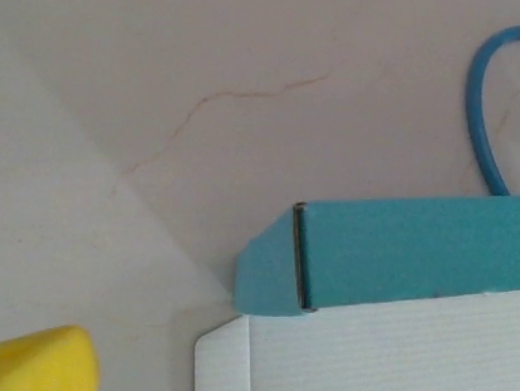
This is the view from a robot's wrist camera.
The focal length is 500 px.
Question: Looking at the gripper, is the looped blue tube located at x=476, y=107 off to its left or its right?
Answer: right

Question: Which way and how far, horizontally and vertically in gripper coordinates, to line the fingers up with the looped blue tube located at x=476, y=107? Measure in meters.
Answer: right: 0.085 and down: 0.027

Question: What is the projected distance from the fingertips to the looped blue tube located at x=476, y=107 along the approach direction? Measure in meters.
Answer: 0.222

